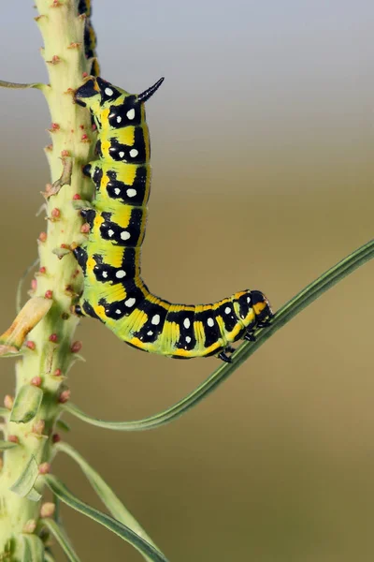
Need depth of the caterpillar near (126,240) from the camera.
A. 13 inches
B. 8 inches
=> B
